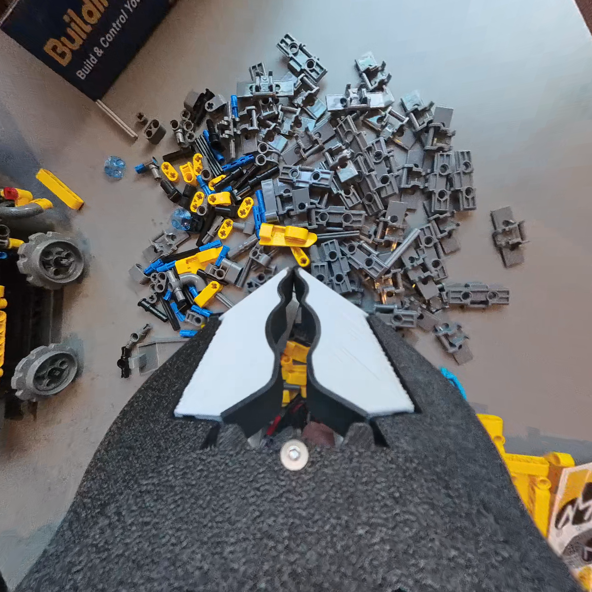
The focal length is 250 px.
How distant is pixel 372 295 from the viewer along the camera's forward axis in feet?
0.571

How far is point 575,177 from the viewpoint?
159 mm

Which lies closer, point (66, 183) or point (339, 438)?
point (339, 438)

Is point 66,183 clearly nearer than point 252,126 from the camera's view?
No

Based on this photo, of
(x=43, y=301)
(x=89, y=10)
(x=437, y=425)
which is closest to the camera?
(x=437, y=425)

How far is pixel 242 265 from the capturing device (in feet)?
0.599

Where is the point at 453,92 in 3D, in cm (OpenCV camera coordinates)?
(10.4, -13.4, 16.4)

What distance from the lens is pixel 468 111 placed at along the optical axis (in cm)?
16.3

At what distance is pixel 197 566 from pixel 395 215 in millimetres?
173

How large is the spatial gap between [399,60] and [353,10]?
4.6 centimetres

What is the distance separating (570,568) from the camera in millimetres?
158

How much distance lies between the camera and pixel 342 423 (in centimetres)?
6.9

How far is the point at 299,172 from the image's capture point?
0.169 meters

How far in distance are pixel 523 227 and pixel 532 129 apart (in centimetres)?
6.5

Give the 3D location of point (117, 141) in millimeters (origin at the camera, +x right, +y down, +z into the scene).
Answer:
(-136, -118, 189)

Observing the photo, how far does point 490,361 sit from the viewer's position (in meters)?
0.169

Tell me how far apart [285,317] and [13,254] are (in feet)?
0.667
